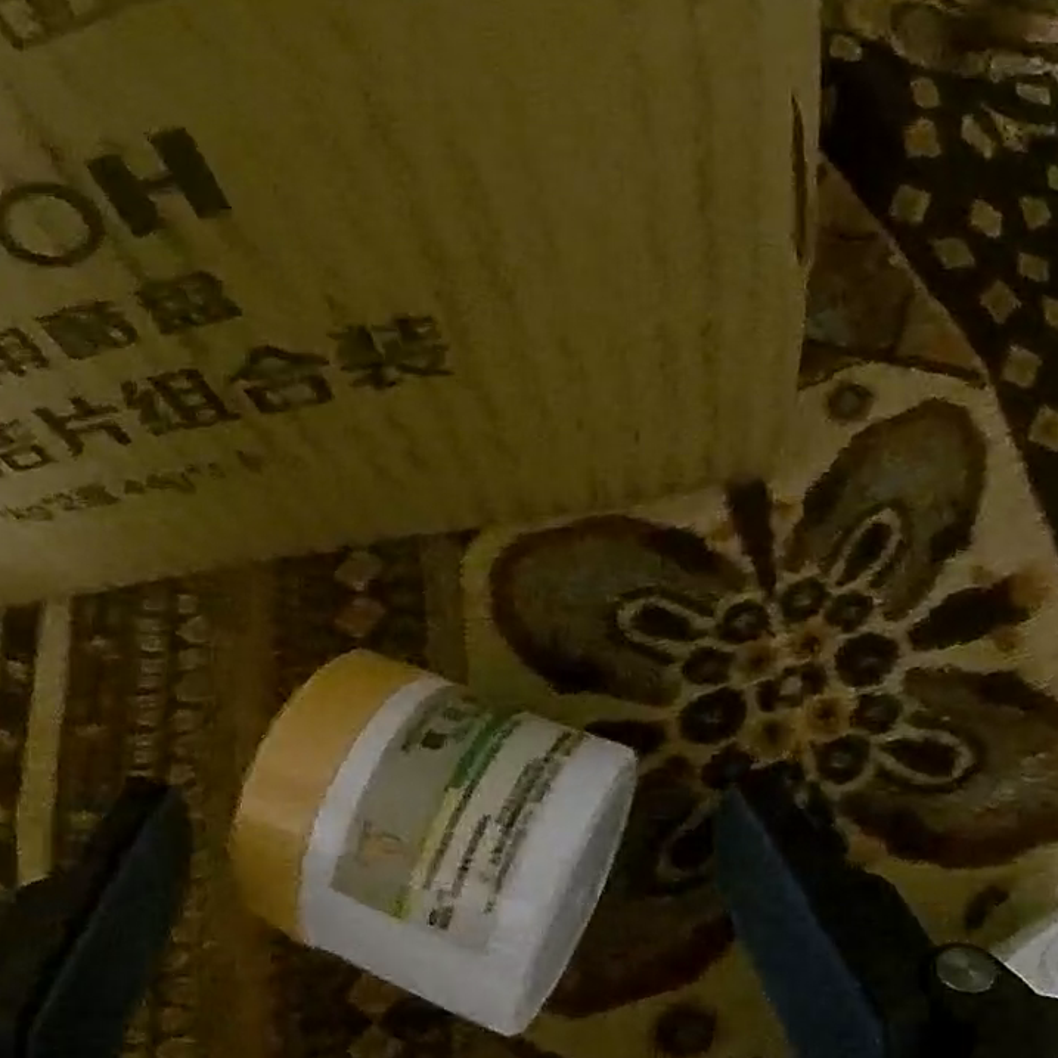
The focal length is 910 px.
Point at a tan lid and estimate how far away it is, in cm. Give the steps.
Location: (329, 709)
Edge pixels: (248, 905), (374, 654)
Span in pixels = sqrt((374 - 248)^2 + (905 - 654)^2) = 281 px
True span: about 3.6 cm
Distance = focal length * true span / span in pixels = 910 * 3.6 / 281 = 11.7 cm
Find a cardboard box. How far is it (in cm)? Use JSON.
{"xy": [207, 70], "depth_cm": 7.2}
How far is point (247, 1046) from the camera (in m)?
0.123
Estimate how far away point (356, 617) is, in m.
0.156
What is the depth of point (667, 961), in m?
0.116
